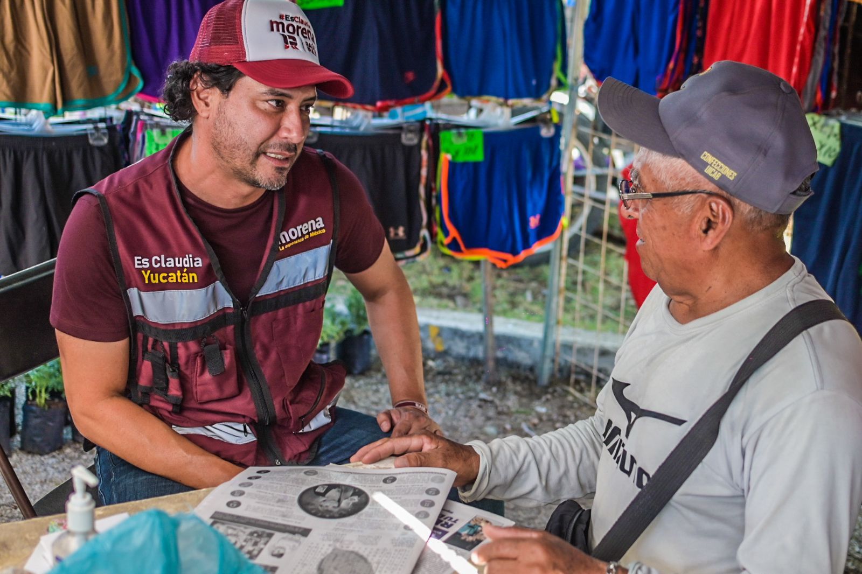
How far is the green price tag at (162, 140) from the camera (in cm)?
350.6
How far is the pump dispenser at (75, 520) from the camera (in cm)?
103.5
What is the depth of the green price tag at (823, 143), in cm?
310.9
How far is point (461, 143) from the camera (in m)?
3.95
